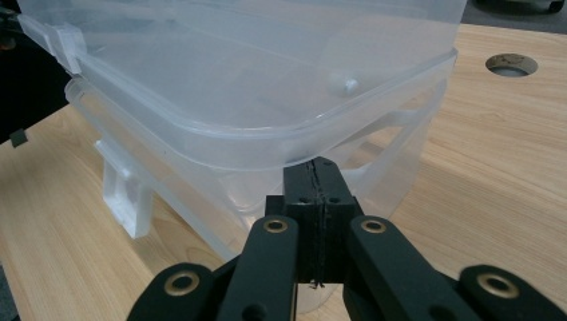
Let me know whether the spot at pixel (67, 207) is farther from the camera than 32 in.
no
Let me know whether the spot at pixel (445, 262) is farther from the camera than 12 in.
no
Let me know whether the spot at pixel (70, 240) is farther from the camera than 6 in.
yes
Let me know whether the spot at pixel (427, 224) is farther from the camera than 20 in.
no
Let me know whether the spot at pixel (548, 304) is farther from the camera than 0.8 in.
yes
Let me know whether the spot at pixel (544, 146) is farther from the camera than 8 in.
yes
